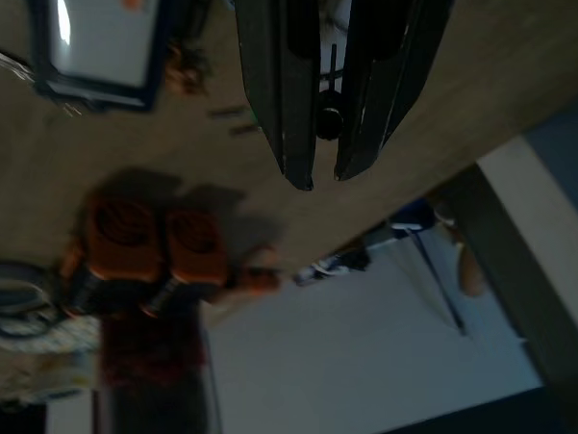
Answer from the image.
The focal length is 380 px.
Where along the depth axis is the point at (371, 189), counting from the camera?
Answer: 472 mm.
Where along the depth axis is the point at (67, 162), counting from the camera?
Answer: 307 mm.
Where along the depth axis is the point at (509, 206), counting from the camera?
Answer: 517 mm.
Where along the depth axis is the point at (75, 252), counting from the camera?
Answer: 373 mm.
Where along the depth axis is the point at (114, 62), counting from the camera?
Answer: 226 mm.
